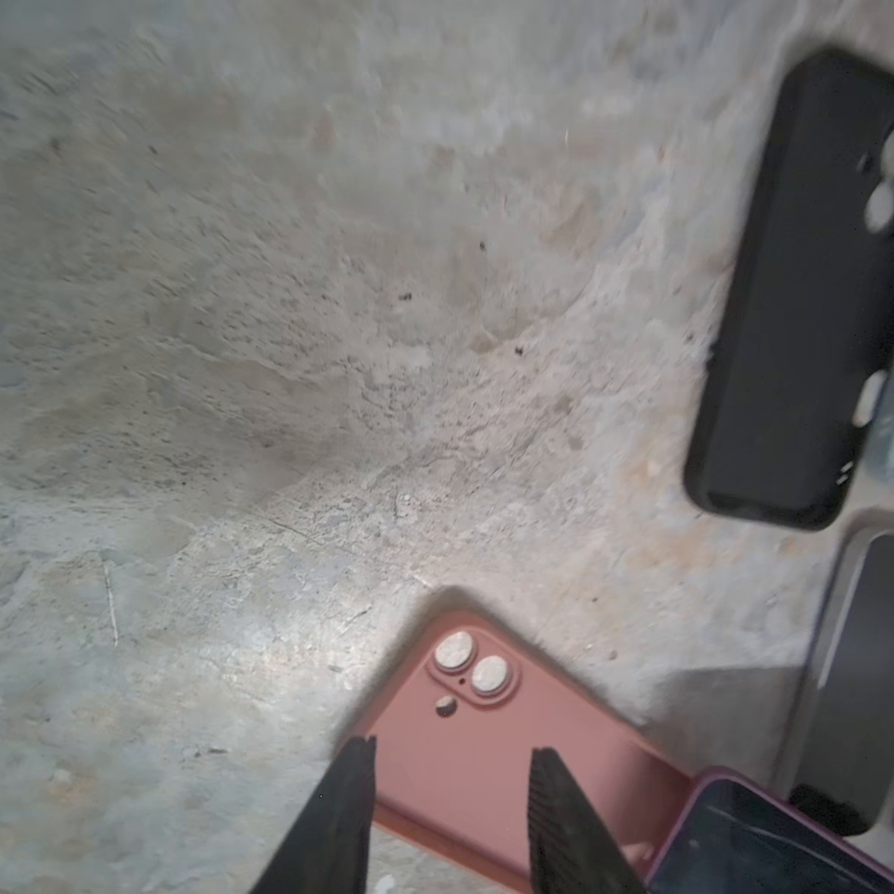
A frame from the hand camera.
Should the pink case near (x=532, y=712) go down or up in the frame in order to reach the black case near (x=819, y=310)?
Up.
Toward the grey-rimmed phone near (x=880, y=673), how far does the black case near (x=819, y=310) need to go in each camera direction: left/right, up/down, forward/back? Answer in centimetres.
6.1 centimetres right, 14.1 centimetres down, 4.3 centimetres forward.
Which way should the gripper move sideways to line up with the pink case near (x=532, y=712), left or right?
Right.
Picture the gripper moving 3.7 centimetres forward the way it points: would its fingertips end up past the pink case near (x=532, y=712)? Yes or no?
No.
